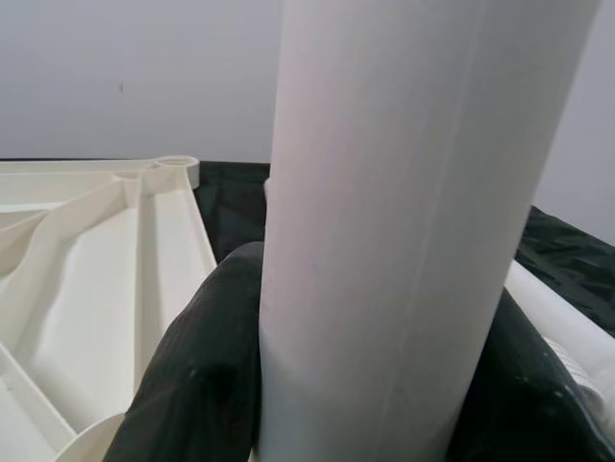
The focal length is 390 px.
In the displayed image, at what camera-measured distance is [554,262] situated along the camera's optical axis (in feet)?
1.37

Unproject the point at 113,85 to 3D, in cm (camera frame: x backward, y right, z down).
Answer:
(-54.5, -27.2, -19.6)

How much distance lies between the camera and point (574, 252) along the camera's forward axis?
1.437 ft

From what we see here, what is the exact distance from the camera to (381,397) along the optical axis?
0.179 feet

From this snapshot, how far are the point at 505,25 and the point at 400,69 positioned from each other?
14 millimetres

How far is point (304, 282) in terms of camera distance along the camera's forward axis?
5.4cm

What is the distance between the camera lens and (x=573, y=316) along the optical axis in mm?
242

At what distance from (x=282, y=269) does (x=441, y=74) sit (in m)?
0.03

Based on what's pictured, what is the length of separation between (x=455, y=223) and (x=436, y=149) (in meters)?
0.01

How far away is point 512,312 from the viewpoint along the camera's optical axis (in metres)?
0.06

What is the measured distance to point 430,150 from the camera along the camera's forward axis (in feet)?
0.17

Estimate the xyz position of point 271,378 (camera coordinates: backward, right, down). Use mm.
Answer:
(-60, -5, 24)

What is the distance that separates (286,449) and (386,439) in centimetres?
1.6

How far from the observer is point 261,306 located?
0.06m

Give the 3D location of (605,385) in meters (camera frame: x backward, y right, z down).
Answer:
(-0.194, 0.150, 0.080)

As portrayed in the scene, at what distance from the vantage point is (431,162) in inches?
2.12

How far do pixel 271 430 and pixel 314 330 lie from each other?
2.1 cm

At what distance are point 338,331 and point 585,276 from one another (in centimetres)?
43.2
